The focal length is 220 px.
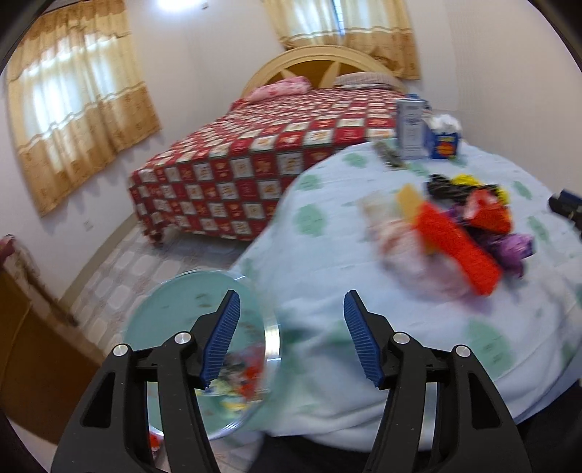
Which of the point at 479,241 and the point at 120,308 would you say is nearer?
the point at 479,241

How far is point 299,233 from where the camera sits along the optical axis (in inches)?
11.23

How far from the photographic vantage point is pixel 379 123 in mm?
617

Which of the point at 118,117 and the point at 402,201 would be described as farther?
the point at 118,117

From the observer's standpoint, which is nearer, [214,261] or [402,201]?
[402,201]

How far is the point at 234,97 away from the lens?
2.423 m

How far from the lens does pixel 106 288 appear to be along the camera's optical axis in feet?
3.945

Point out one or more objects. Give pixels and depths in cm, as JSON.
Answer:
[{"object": "bowl", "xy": [175, 309], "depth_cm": 29.9}]

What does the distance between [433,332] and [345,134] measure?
610 mm

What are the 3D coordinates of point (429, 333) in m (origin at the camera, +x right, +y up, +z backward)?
(0.112, -0.076, -0.145)

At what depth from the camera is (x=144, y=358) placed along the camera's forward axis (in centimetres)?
6.2

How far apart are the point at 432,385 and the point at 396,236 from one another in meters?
0.144

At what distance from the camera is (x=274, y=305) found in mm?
244

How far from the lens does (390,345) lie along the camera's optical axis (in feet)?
0.227

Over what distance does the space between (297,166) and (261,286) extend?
511 millimetres

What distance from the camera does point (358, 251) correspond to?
24.2 centimetres

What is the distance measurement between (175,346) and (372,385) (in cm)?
16.5

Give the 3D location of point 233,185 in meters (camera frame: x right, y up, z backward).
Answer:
(-0.228, 0.214, -0.847)
